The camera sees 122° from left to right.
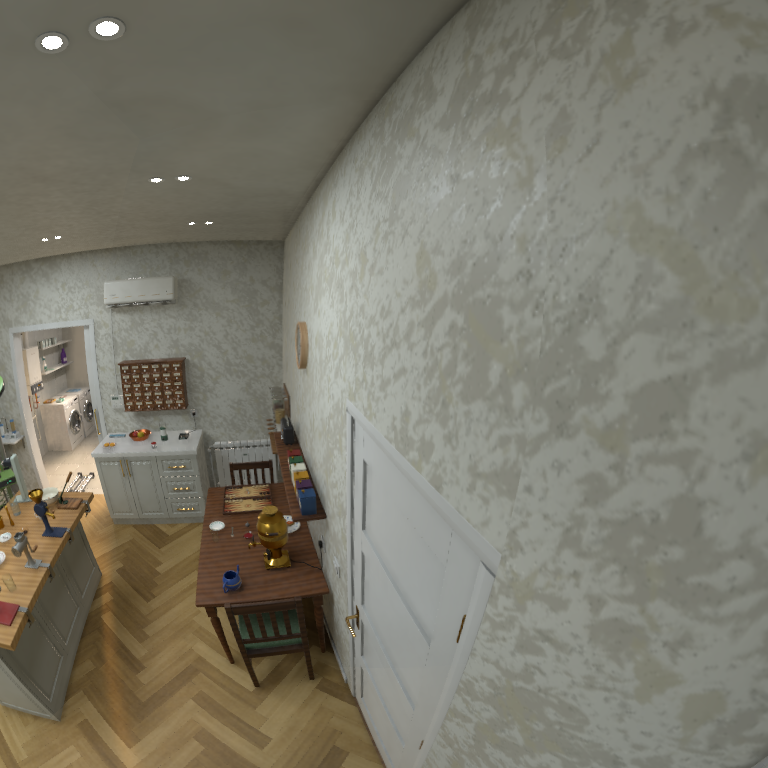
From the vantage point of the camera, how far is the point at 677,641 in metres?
0.20

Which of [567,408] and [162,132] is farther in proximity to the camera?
[162,132]

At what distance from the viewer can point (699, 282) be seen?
213 millimetres

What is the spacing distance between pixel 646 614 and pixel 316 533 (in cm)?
232.8

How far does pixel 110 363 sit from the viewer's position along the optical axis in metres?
3.24

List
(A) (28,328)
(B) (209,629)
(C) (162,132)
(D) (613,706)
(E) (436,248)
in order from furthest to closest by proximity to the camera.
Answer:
(A) (28,328) > (B) (209,629) > (C) (162,132) > (E) (436,248) > (D) (613,706)

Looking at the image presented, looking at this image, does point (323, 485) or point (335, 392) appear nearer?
point (335, 392)

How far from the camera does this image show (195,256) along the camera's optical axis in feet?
11.00

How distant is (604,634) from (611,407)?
10.47 inches

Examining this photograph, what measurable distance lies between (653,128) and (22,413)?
213.83 inches

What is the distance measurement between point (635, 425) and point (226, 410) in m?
4.13

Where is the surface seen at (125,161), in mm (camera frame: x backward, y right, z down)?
(-1053, -1102, -948)

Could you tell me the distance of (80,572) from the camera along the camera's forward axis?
196.1cm

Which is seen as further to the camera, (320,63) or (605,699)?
(320,63)

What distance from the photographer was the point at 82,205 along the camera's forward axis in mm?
1444

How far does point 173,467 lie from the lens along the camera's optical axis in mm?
3199

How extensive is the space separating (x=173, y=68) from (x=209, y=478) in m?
4.24

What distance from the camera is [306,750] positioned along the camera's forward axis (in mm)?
1299

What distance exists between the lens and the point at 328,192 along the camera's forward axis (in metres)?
1.51

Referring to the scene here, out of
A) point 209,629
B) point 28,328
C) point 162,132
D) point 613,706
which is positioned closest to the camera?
point 613,706

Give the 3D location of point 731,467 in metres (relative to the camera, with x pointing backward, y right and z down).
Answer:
(-0.189, 0.280, 0.067)

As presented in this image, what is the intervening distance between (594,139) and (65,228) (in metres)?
3.20

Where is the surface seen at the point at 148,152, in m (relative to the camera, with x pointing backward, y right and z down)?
(-1.031, -0.953, -0.936)
